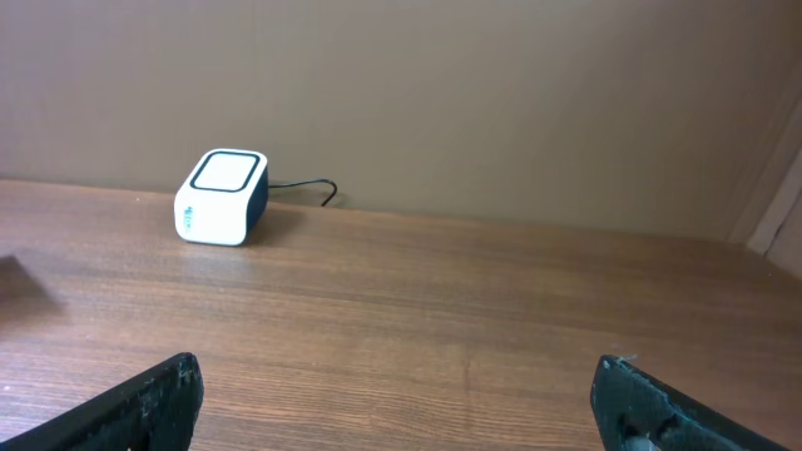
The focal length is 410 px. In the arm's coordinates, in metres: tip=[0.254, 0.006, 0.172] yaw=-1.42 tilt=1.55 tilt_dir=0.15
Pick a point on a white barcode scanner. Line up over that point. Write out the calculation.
White barcode scanner: pixel (221, 198)
Going straight down, the gripper lands: below the picture
Offset right in the picture ≈ -0.202 m
Offset up in the picture ≈ 0.381 m
Picture right, in the arm's axes = (cos(yaw), sin(yaw)) = (cos(-1.42), sin(-1.42)) = (0.150, -0.989)
Picture up, in the arm's axes = (-sin(yaw), cos(yaw)) = (0.989, 0.150)
Move = offset right × picture right + offset up × picture up = -0.202 × (0.150, -0.989) + 0.381 × (0.989, 0.150) = (0.347, 0.257) m
Goal = tip + move = (0.254, 0.006) + (0.347, 0.257) = (0.601, 0.263) m
Distance to move = √(0.347² + 0.257²) = 0.432 m
Lined up already (within 0.02 m)? 0.432 ≥ 0.02, so no
